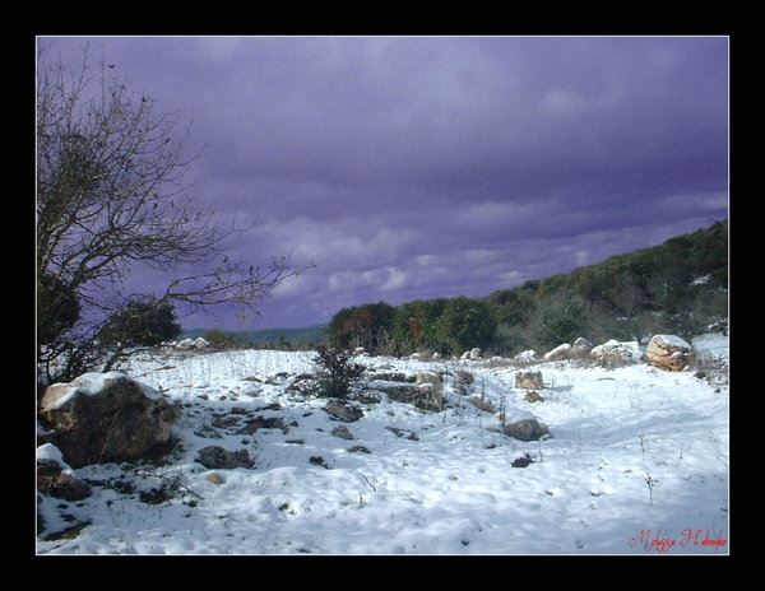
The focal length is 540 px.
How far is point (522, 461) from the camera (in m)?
7.523
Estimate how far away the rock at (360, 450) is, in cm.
790.0
